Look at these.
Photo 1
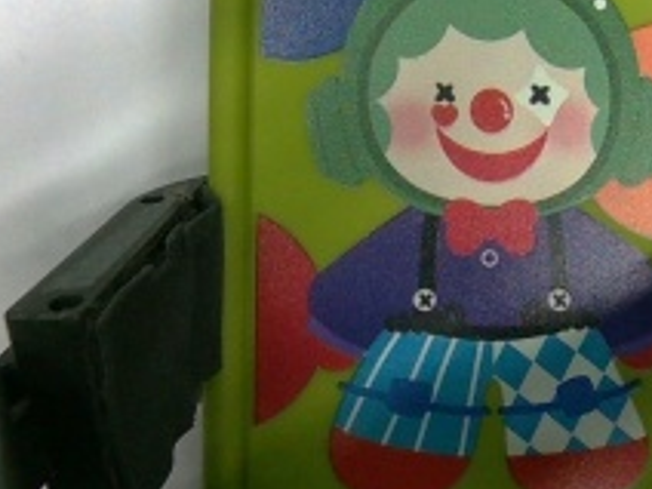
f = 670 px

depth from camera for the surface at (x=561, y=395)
7.7 cm

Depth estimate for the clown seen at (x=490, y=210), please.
7.9 cm

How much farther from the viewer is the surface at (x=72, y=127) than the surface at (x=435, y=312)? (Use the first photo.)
2.8 cm

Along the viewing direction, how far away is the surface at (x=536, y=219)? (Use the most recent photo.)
7.8 cm

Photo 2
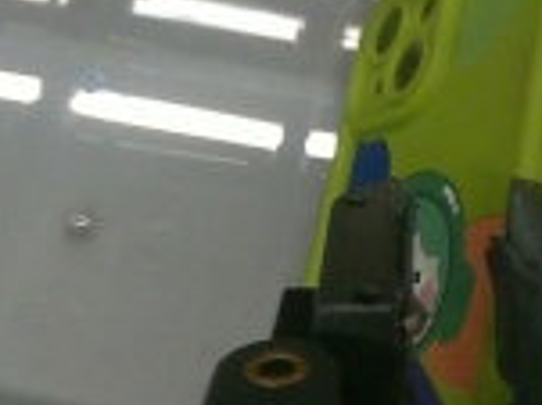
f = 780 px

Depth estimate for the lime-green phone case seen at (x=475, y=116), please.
13.6 cm

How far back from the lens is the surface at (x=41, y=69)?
22.4 cm

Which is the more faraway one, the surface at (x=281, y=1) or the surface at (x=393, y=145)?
the surface at (x=281, y=1)

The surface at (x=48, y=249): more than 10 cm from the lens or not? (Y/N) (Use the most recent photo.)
Y

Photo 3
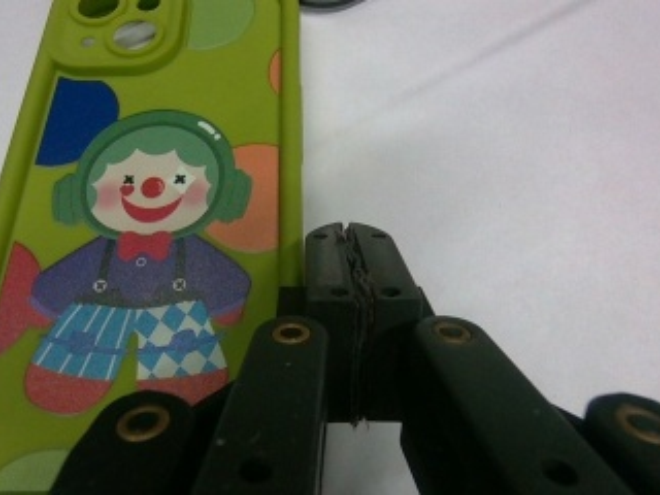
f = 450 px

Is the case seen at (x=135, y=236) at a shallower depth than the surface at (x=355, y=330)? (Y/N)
N

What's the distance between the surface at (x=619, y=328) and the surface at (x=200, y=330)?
10.0 cm

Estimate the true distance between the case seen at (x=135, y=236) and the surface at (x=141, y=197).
1.1 cm

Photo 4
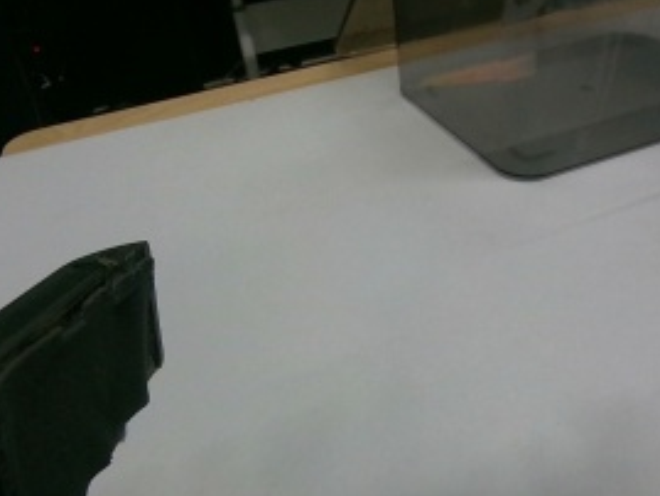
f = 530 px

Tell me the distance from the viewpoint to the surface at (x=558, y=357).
19.2 cm

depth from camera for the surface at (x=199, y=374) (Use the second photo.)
19.6 cm

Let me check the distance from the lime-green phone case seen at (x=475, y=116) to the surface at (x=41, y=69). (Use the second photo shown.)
13.4 cm

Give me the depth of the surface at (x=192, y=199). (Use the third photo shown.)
10.9 cm

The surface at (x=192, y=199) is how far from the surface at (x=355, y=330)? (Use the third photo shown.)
5.7 cm

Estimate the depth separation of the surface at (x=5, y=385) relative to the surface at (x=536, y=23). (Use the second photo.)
8.4 cm

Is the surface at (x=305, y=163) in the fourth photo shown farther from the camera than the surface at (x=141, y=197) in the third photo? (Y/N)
Y

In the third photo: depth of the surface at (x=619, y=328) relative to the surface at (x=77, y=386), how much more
2.4 cm

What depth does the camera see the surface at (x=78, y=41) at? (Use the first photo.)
10.8 cm

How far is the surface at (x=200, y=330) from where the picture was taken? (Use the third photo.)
9.6 cm

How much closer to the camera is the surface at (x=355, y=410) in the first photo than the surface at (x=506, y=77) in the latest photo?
17.6 cm

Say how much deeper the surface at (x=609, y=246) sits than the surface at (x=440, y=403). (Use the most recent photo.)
5.0 cm

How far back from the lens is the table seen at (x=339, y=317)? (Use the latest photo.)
22.4 cm

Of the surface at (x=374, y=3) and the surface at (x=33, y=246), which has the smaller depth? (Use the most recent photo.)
the surface at (x=33, y=246)

